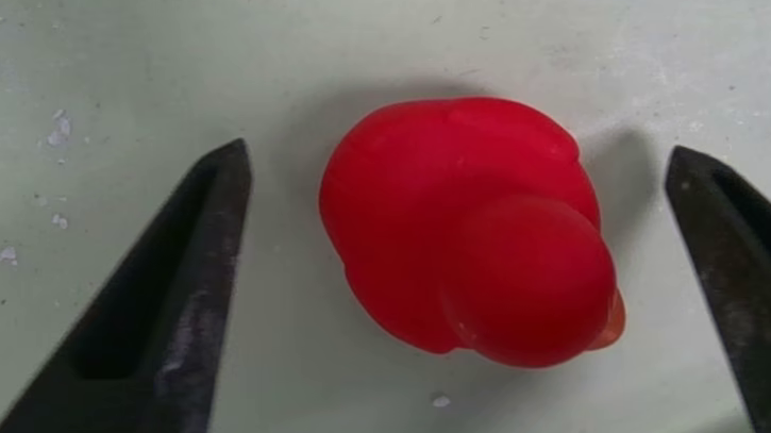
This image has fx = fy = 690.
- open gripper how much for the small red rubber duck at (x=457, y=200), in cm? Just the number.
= 4.4
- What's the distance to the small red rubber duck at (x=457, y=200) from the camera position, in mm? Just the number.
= 110
